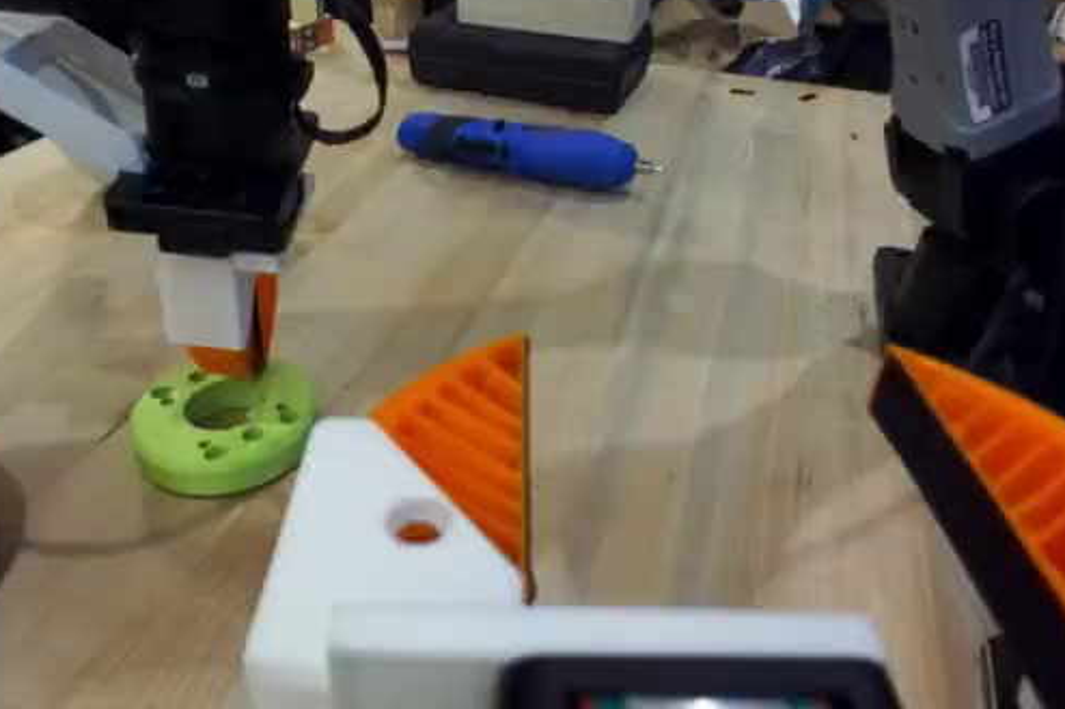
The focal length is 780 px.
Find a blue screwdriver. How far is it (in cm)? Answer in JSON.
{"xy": [552, 156], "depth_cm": 63.0}
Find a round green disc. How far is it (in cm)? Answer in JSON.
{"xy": [223, 427], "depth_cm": 40.0}
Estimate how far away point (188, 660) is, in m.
0.30
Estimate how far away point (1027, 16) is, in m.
0.37
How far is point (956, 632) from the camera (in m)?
0.33
